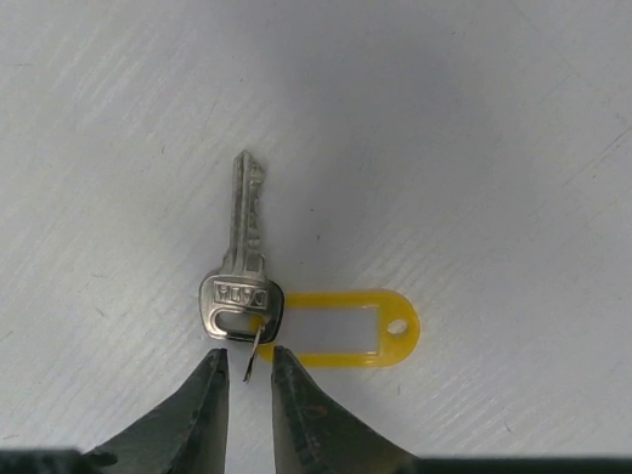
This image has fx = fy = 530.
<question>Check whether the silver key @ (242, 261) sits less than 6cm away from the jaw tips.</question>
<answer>Yes.</answer>
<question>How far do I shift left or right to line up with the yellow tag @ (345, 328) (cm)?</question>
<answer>2.9cm right.</answer>
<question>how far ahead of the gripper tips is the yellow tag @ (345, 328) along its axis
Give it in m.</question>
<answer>Approximately 0.010m.</answer>
